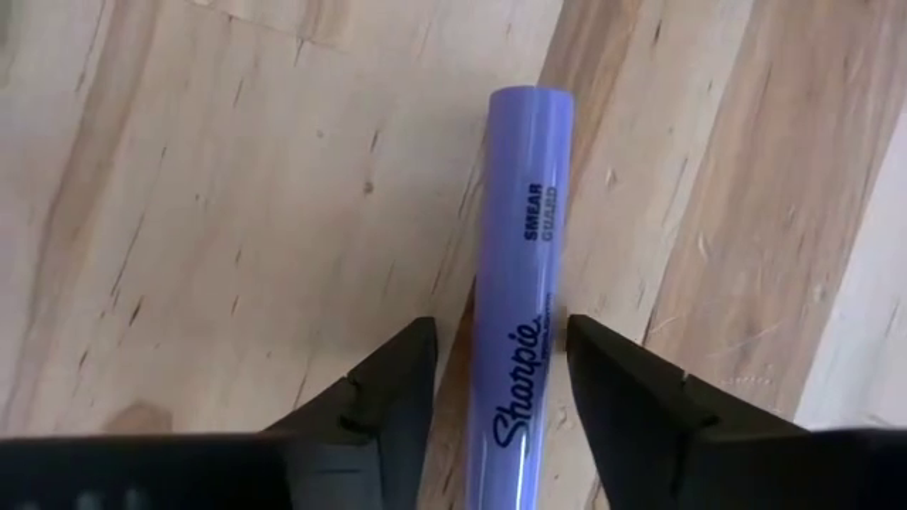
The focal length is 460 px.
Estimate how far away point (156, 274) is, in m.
0.099
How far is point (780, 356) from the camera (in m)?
0.106
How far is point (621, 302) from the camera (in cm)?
10.4
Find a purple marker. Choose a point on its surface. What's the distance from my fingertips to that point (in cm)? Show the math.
Where the fingertips would meet: pixel (506, 333), depth ≈ 10.9 cm
Purple marker: pixel (530, 118), depth ≈ 8.5 cm
Forward = object depth - fingertip depth = 8.5 - 10.9 = -2.4 cm
Right of the fingertips ≈ 0.2 cm
Down from the fingertips ≈ -4.4 cm
Total distance = √(forward² + right² + down²) = √((-2.4)² + 0.2² + (-4.4)²) = 5.0 cm
